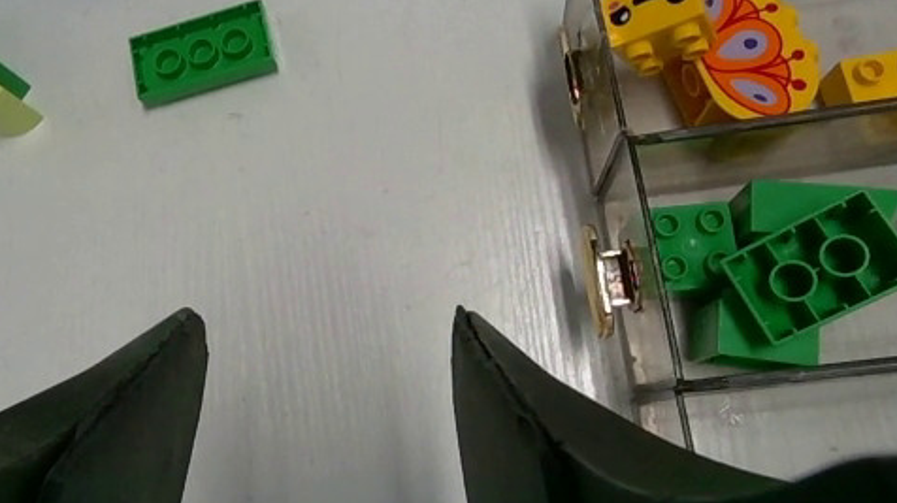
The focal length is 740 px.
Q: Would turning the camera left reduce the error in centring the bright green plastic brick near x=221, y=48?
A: yes
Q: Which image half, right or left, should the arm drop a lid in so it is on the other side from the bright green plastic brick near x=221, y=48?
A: right
